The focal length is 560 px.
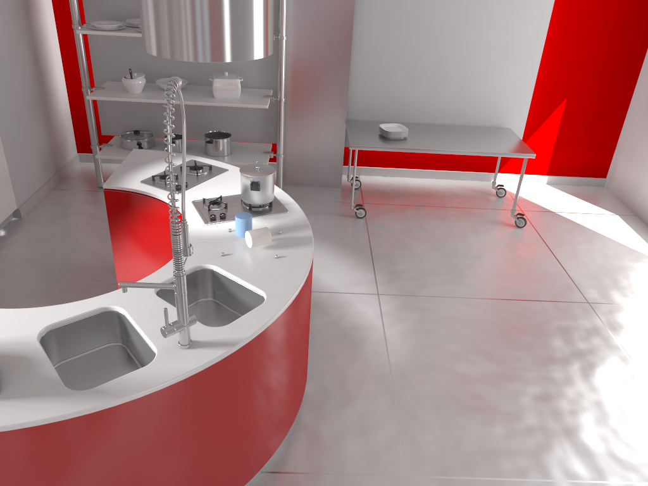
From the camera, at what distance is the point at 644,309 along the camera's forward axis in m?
3.95

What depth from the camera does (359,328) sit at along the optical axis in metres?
3.58

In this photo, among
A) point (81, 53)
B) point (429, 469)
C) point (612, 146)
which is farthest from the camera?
point (612, 146)

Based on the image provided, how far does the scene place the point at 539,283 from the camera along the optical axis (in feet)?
13.7

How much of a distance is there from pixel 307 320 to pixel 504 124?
349cm

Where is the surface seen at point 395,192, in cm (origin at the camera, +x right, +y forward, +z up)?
(70, 550, 49)

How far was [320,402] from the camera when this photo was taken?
3.00 meters

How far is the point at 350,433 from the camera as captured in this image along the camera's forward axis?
2.83 m

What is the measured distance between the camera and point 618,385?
3.25m

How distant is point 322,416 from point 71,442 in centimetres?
142

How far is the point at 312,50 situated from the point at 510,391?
326cm

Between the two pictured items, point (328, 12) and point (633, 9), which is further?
point (633, 9)

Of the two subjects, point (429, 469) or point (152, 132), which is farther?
point (152, 132)

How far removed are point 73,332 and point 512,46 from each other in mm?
4373

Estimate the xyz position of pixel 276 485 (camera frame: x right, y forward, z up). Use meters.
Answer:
(-0.22, 2.54, -1.10)

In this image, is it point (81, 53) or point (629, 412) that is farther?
point (81, 53)

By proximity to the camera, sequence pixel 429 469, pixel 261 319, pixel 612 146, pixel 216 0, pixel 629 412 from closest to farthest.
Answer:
1. pixel 261 319
2. pixel 216 0
3. pixel 429 469
4. pixel 629 412
5. pixel 612 146

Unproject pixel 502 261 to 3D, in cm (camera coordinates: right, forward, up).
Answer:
(141, 443, -15)

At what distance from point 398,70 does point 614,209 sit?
8.18 ft

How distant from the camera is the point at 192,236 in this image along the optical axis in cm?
271

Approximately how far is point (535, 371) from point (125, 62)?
419 centimetres

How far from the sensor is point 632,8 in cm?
509

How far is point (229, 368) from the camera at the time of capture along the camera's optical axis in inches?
80.3
